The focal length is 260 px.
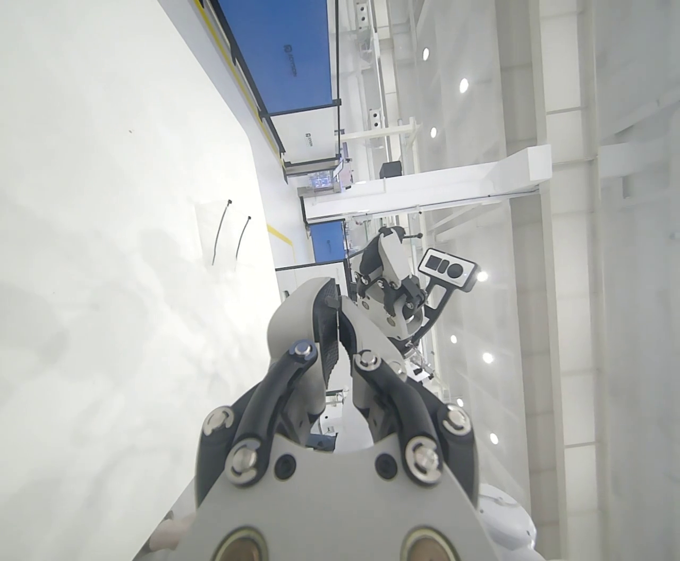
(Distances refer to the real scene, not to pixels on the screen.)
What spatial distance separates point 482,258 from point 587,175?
144.1 centimetres

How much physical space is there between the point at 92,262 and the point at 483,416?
188.65 inches

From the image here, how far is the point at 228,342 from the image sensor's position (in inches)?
16.14

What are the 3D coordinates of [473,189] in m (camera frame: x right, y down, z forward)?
(1.586, -1.162, 2.749)

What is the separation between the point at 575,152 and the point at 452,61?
2.162 metres

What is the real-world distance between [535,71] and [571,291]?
203.6 cm

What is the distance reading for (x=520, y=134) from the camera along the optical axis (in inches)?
96.61

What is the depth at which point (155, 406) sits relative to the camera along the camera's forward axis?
0.235 metres

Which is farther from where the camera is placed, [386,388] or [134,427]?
[134,427]

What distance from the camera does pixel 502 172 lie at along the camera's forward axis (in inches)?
97.07

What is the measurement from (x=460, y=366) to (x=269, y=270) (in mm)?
4478

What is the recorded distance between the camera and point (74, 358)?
165 mm

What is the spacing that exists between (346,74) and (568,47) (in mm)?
2825

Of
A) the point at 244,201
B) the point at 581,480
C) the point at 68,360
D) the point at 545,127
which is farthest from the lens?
the point at 581,480

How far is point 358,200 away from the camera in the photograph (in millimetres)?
3268

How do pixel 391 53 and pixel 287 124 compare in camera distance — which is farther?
pixel 391 53

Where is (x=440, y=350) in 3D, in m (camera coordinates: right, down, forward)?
(2.087, 1.103, 4.799)

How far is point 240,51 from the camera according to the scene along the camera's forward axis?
5.915 ft

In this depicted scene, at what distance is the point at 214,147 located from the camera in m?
0.443

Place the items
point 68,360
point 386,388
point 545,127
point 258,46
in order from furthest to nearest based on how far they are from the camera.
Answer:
1. point 545,127
2. point 258,46
3. point 68,360
4. point 386,388

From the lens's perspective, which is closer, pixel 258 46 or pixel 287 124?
pixel 258 46

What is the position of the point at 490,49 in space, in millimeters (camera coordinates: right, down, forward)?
(1726, -2668, 2525)

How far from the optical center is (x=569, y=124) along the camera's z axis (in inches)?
80.39
